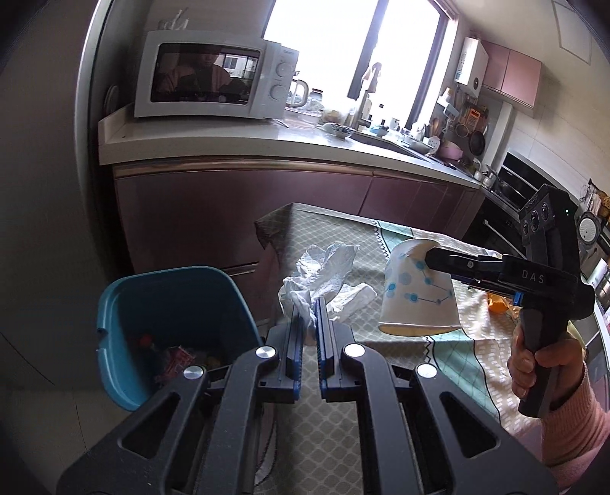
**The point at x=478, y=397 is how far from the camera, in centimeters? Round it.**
18 centimeters

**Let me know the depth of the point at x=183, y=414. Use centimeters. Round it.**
5 centimeters

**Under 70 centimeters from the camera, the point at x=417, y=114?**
no

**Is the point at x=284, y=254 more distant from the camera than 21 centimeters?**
yes

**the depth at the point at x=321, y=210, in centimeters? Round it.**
44 centimeters

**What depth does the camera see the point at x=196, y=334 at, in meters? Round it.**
0.35 meters

